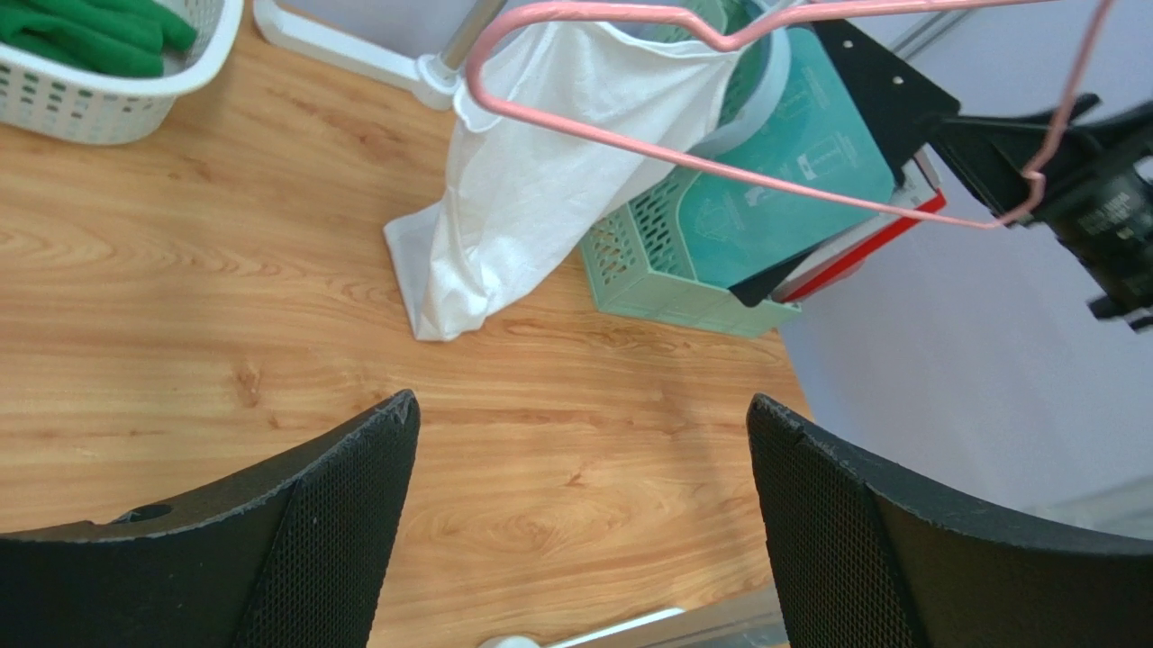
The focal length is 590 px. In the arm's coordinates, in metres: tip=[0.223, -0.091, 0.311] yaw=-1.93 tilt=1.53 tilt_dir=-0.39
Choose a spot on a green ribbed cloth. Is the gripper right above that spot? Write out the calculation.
Green ribbed cloth: pixel (105, 37)
Where the gripper would land: (262, 602)
Gap right in the image: about -0.211 m
Gap up in the image: about 0.303 m
Image right, in the arm's axes = (cos(yaw), sin(yaw)) = (cos(-1.93), sin(-1.93)) = (-0.352, -0.936)
Image up, in the arm's axes = (-sin(yaw), cos(yaw)) = (0.936, -0.352)
Move = gap right * image right + gap up * image up = -0.211 * (-0.352, -0.936) + 0.303 * (0.936, -0.352) = (0.358, 0.091) m
Goal = tip + move = (0.223, -0.091) + (0.358, 0.091) = (0.581, 0.000) m
Length of the move = sqrt(0.358^2 + 0.091^2) = 0.369 m
Lined up (within 0.02 m)? 0.369 >= 0.02, so no
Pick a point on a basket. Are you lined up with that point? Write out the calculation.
Basket: pixel (82, 106)
Where the gripper would land: (262, 602)
Gap right in the image: about -0.199 m
Gap up in the image: about 0.247 m
Image right, in the arm's axes = (cos(yaw), sin(yaw)) = (cos(-1.93), sin(-1.93)) = (-0.352, -0.936)
Image up, in the arm's axes = (-sin(yaw), cos(yaw)) = (0.936, -0.352)
Move = gap right * image right + gap up * image up = -0.199 * (-0.352, -0.936) + 0.247 * (0.936, -0.352) = (0.301, 0.099) m
Goal = tip + move = (0.223, -0.091) + (0.301, 0.099) = (0.524, 0.008) m
Length of the move = sqrt(0.301^2 + 0.099^2) = 0.317 m
Lined up (within 0.02 m)? 0.317 >= 0.02, so no
